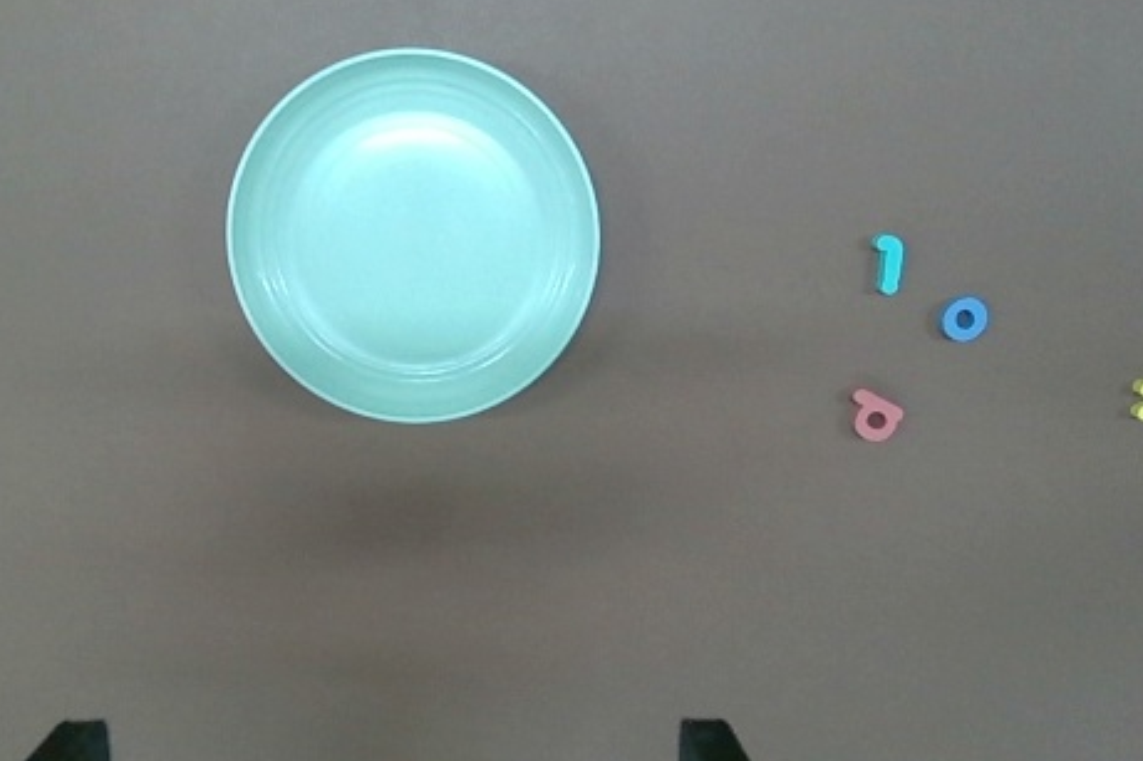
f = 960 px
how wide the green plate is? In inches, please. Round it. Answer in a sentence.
The true width of the green plate is 8 inches.
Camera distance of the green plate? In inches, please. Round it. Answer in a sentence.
Relative to the camera, the green plate sits at a depth of 21 inches.
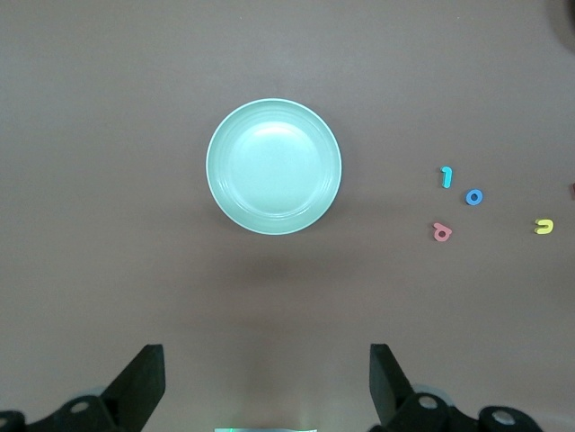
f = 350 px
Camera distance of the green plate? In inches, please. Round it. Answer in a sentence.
Relative to the camera, the green plate sits at a depth of 21 inches.
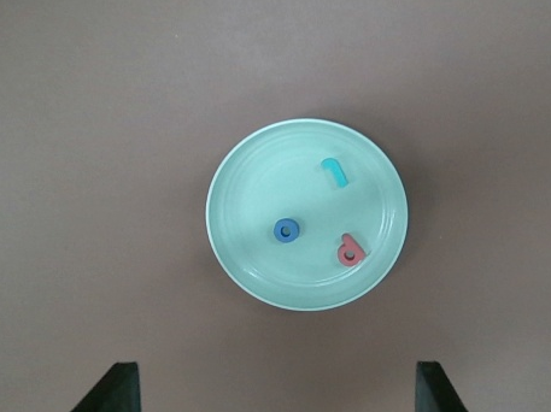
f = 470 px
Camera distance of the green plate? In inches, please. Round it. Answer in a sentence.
Relative to the camera, the green plate sits at a depth of 18 inches.
